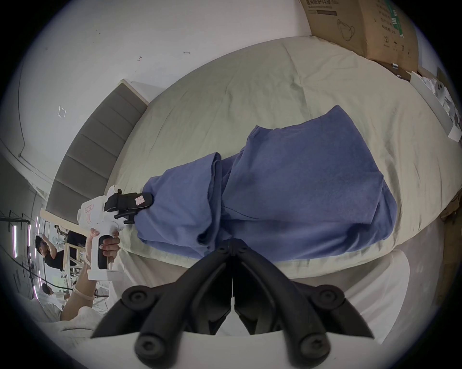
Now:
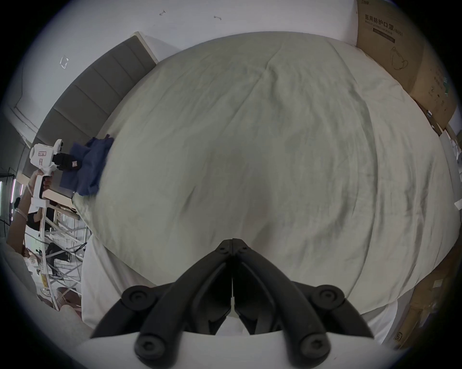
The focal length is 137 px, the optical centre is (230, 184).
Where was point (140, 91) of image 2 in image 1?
[140, 133]
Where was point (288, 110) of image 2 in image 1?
[239, 121]
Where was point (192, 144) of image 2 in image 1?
[182, 164]
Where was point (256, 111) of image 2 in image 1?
[219, 130]
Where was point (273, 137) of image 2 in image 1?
[229, 144]
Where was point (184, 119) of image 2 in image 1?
[175, 148]
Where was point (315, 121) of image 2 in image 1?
[258, 122]
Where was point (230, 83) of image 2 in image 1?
[202, 114]
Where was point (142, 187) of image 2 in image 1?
hidden
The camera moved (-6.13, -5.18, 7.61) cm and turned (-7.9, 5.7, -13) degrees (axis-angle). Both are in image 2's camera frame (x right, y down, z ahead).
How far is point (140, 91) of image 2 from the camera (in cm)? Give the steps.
Match in image 1: (140, 133)
Lens distortion: too large to triangulate
Depth ~ 42.3 cm
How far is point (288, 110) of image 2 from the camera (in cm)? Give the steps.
Match in image 1: (239, 121)
Lens distortion: too large to triangulate
Depth ~ 17.6 cm
